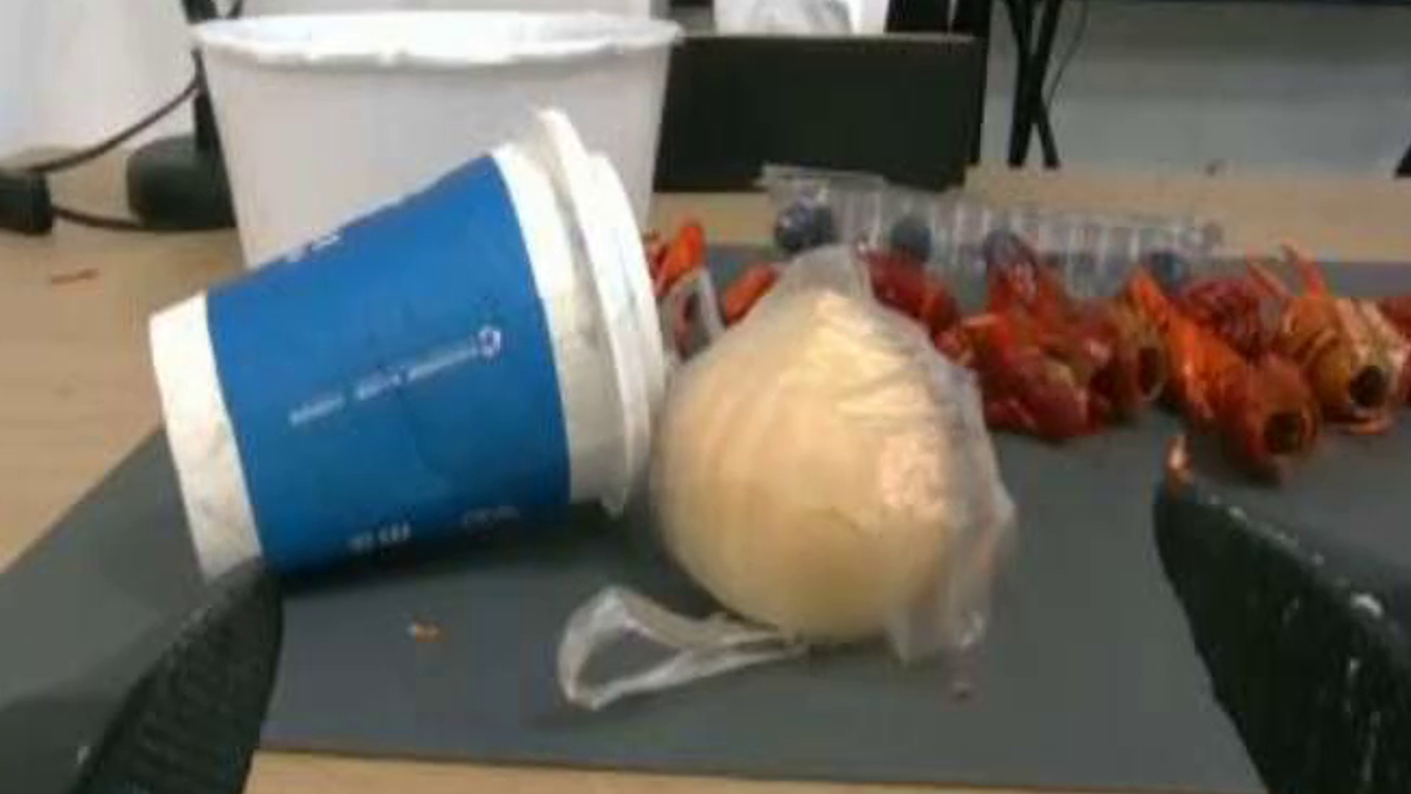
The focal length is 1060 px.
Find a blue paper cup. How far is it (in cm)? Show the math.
Location: (446, 368)
Endpoints: (160, 393), (650, 295)
Span in pixels = sqrt((650 - 160)^2 + (393 - 295)^2) = 500 px
True span ≈ 12.5 cm
Depth = focal length * true span / span in pixels = 1060 * 12.5 / 500 = 26.5 cm
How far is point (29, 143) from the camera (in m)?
0.848
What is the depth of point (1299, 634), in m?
0.095
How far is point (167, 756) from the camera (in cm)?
9.3
